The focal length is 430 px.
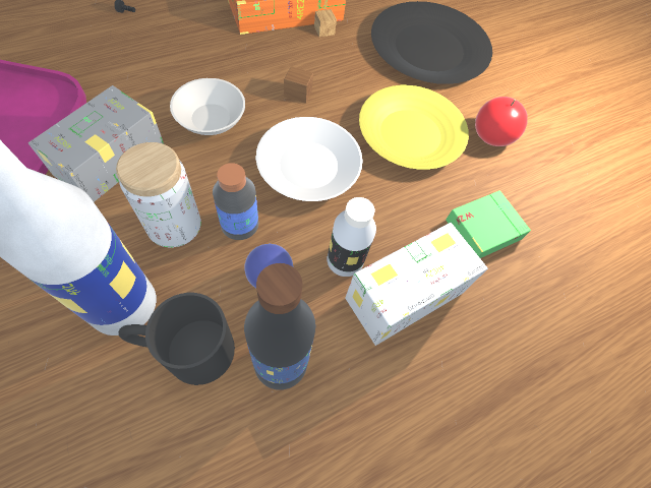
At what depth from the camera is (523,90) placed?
0.729 m

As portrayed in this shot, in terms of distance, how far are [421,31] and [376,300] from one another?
1.845 ft

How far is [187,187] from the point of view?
47.4 cm

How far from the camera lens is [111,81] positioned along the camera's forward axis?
25.86 inches

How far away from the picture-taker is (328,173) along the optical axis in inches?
23.91

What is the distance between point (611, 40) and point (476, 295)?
0.635m

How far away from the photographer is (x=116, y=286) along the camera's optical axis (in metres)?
0.400

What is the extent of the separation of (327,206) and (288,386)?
9.55 inches

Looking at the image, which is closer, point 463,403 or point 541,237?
point 463,403

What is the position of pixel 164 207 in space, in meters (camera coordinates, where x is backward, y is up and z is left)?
(-0.456, 0.038, 0.171)

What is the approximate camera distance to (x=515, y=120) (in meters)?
0.609

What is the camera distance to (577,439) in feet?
1.553

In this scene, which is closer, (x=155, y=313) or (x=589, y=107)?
(x=155, y=313)

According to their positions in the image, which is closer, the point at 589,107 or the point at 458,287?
the point at 458,287

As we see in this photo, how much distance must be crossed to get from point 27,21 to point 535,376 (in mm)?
917

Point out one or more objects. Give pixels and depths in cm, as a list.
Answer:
- plate (431,42): 76.1 cm
- block (324,22): 72.6 cm
- box (96,140): 52.3 cm
- bottle (280,327): 31.4 cm

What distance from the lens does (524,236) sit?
57.8cm

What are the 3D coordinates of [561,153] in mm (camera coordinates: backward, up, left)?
(-670, 142, -369)
